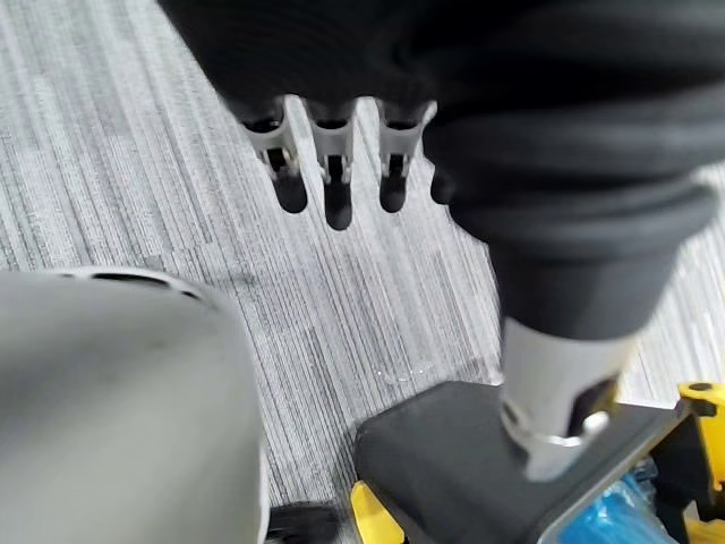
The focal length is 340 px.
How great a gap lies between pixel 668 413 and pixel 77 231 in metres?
0.681

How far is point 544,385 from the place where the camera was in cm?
7.6

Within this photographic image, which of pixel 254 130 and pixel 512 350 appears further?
pixel 254 130

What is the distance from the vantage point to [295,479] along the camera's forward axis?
509 mm

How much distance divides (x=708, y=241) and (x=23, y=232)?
170.3cm

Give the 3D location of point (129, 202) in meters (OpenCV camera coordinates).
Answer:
(-0.325, -0.106, 0.455)

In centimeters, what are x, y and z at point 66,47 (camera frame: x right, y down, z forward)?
(-40.8, -31.2, 44.4)

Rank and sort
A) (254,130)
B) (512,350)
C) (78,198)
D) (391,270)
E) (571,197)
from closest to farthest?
(571,197)
(512,350)
(254,130)
(78,198)
(391,270)

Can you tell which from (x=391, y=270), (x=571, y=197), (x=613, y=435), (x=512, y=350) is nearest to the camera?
(x=571, y=197)

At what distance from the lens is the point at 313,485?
518 mm

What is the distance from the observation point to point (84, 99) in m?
0.447

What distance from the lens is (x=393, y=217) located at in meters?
0.634

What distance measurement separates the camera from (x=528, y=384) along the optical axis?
0.080 m

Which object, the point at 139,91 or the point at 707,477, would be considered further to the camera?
the point at 139,91

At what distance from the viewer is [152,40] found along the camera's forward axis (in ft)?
1.607

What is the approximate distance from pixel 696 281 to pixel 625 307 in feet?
4.579

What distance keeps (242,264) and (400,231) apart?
0.934 ft

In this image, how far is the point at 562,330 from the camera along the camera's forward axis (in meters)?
0.062

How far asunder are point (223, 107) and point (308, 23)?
558mm

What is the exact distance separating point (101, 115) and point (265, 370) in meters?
0.411

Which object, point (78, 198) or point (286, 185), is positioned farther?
point (78, 198)

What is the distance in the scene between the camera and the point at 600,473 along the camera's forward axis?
0.269 meters

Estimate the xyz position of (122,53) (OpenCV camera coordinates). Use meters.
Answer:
(-0.350, -0.318, 0.472)
